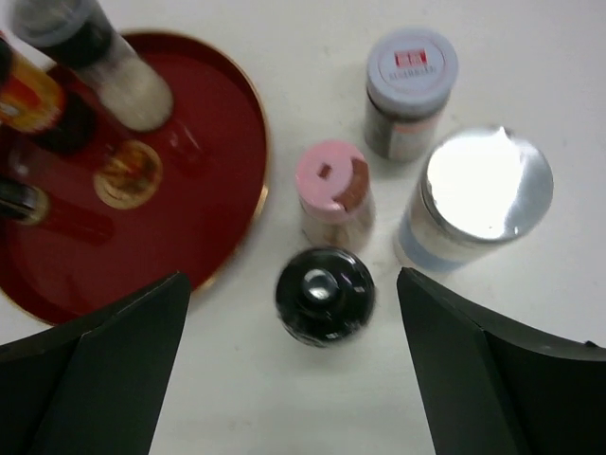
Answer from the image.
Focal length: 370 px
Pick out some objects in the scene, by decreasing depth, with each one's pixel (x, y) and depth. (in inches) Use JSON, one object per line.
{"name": "red round tray", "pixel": [213, 150], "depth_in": 14.2}
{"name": "small black bottle", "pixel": [24, 204], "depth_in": 13.5}
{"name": "black cap bottle", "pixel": [55, 118], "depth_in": 13.5}
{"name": "orange label bottle", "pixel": [31, 102], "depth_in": 12.5}
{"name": "salt shaker", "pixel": [79, 35], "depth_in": 10.2}
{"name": "grey lid spice jar", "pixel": [412, 73], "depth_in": 9.9}
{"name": "salt shaker", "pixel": [332, 176], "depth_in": 8.8}
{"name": "small black bottle", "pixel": [324, 297], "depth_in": 7.5}
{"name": "salt shaker", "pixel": [483, 190], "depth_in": 6.7}

